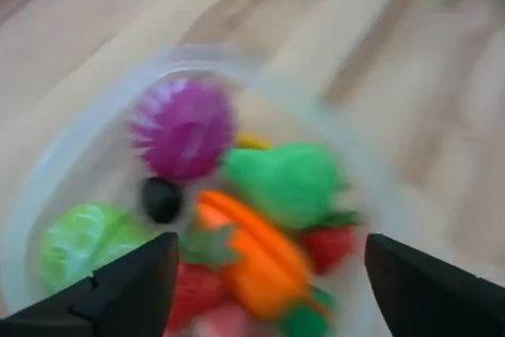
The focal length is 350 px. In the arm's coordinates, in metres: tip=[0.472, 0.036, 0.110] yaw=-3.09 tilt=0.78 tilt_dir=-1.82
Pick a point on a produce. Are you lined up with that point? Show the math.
Produce: pixel (255, 254)
Where the gripper would land if lowered vertically: (228, 274)
Gap right in the picture ≈ 0.012 m
Gap up in the picture ≈ 0.009 m
Picture right, in the arm's axes = (cos(yaw), sin(yaw)) = (cos(-3.09), sin(-3.09)) = (-0.999, -0.052)
Picture up, in the arm's axes = (-sin(yaw), cos(yaw)) = (0.052, -0.999)
Move = gap right × picture right + gap up × picture up = 0.012 × (-0.999, -0.052) + 0.009 × (0.052, -0.999) = (-0.012, -0.010) m
New position = tip + move = (0.472, 0.036) + (-0.012, -0.010) = (0.460, 0.026) m
Length of the move = √((-0.012)² + (-0.010)²) = 0.016 m
Lined up (within 0.02 m)? 0.016 < 0.02, so yes
